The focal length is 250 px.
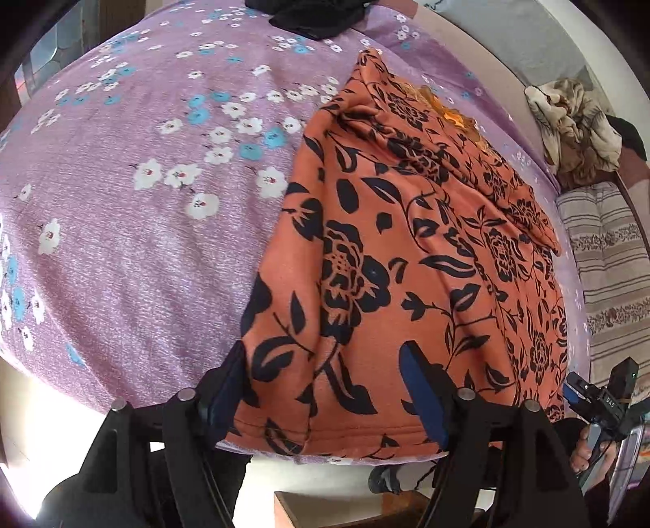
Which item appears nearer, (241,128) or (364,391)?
(364,391)

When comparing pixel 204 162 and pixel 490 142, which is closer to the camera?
pixel 204 162

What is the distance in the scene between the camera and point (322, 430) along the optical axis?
111 mm

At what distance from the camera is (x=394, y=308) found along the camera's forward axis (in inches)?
5.74

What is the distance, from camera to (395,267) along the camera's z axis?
0.499ft

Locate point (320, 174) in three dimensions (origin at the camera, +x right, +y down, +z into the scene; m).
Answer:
(-0.002, -0.063, 0.140)

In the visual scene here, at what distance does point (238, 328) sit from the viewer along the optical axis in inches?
4.69

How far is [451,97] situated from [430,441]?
0.639m

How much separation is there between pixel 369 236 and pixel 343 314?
0.053 meters

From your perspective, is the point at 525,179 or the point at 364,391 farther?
the point at 525,179

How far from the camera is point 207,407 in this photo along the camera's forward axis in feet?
0.211

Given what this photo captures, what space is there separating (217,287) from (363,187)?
0.372 ft

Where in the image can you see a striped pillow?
(609, 264)

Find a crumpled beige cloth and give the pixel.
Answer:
(576, 121)

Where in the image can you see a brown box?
(345, 511)

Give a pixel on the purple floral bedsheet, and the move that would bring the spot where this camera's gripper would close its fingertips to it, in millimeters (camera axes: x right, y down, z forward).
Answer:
(142, 195), offset (-112, -87, -13)

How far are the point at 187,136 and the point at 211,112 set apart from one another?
0.124 feet

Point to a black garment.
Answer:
[313,16]

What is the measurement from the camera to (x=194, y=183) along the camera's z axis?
0.132 m

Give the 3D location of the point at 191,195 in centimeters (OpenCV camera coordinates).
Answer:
(-8.0, -5.1, 13.0)

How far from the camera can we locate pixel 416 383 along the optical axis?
0.087 meters

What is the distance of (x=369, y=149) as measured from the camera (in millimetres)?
204
